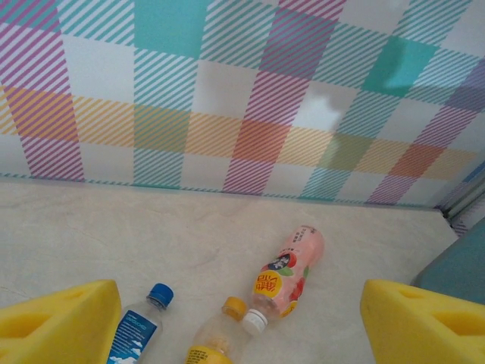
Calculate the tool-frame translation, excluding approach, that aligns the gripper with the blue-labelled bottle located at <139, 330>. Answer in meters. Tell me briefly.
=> Shift 0.114 meters left and 0.231 meters down.
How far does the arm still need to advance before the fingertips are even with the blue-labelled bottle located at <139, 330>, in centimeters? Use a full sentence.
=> To be level with the blue-labelled bottle located at <139, 330>, the gripper must still advance 16.5 centimeters.
